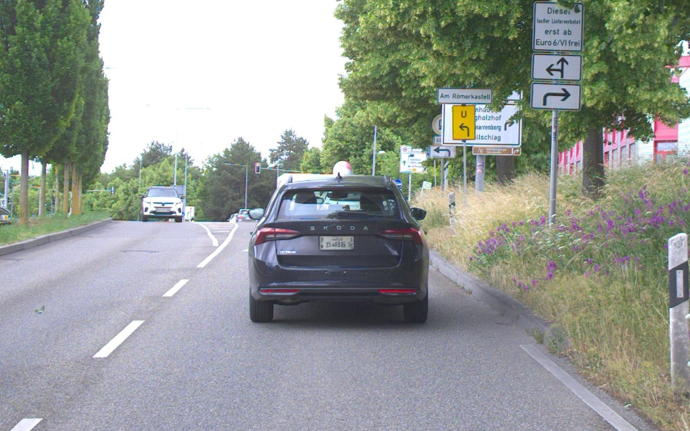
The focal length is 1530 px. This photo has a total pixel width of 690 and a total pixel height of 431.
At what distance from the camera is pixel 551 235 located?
743 inches

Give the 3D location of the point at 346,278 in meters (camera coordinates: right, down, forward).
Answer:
(0.01, 0.56, 13.77)

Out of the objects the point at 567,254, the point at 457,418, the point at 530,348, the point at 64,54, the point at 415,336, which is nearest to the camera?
the point at 457,418

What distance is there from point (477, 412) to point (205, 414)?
1.71m

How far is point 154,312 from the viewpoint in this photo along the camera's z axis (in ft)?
53.6

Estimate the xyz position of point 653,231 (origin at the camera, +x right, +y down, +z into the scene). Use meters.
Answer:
(3.49, 0.18, 17.35)

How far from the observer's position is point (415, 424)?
30.1ft

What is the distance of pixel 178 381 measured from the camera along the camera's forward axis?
1115 centimetres

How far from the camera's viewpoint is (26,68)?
41.6 metres

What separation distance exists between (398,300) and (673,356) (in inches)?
116

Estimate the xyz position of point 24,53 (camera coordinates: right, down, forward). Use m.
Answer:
(-8.68, -4.37, 41.29)

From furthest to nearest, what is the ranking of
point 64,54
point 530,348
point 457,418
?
1. point 64,54
2. point 530,348
3. point 457,418

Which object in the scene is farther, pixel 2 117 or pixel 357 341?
pixel 2 117

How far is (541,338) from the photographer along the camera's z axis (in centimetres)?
1394

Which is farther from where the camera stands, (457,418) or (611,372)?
(611,372)

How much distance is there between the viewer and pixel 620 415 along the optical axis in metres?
9.65

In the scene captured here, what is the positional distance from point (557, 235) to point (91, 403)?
27.0 feet

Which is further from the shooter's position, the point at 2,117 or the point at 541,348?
the point at 2,117

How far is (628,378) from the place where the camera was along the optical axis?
1022 cm

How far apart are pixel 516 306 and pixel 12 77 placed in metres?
28.2

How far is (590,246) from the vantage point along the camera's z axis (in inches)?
642

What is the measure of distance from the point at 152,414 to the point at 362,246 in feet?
15.4

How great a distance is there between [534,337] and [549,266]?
3.32 metres
